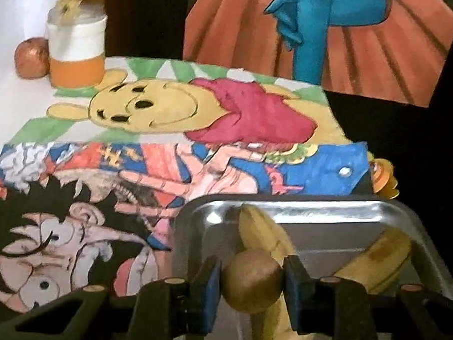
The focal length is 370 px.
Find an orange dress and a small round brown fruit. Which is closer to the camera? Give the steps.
Orange dress: pixel (394, 58), depth ≈ 75.9 cm
Small round brown fruit: pixel (252, 281), depth ≈ 13.4 cm
Comparison: 13.4 < 75.9
Answer: small round brown fruit
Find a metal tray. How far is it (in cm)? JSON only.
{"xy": [329, 228], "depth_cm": 30.0}
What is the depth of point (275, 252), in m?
0.232
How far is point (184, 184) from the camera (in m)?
0.317
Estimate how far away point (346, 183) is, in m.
0.334
